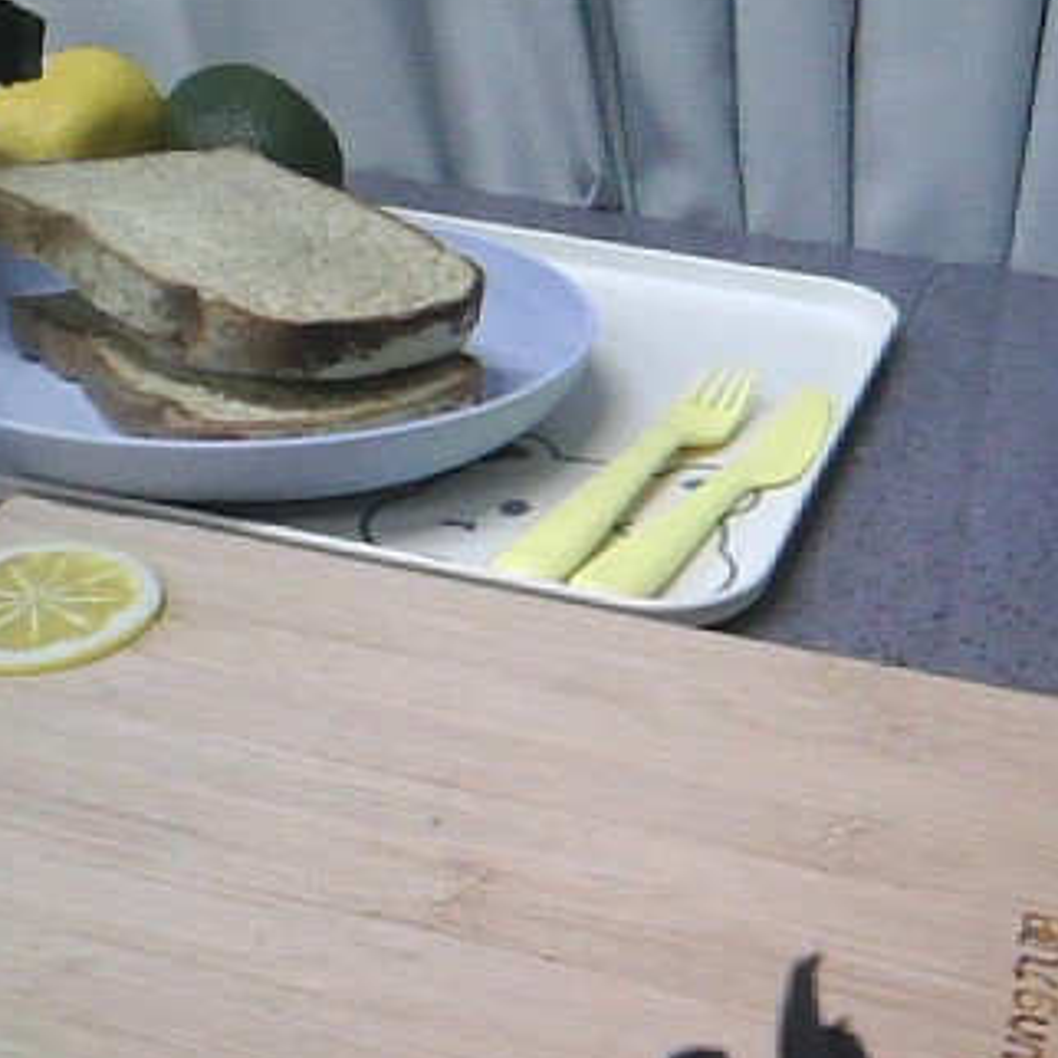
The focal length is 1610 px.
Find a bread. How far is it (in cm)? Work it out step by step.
Location: (234, 261)
Opposite edges: (10, 165), (437, 353)
Apparent size = sqrt((437 - 10)**2 + (353 - 165)**2) = 467 px
True size ~ 14.7 cm
Distance = focal length * true size / apparent size = 1610 * 14.7 / 467 = 50.7 cm
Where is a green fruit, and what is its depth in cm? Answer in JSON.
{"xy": [234, 103], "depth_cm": 62.6}
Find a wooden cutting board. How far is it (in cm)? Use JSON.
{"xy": [198, 1007], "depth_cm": 31.0}
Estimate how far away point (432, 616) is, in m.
0.426
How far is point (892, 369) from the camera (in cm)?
62.4
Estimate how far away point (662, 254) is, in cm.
66.9
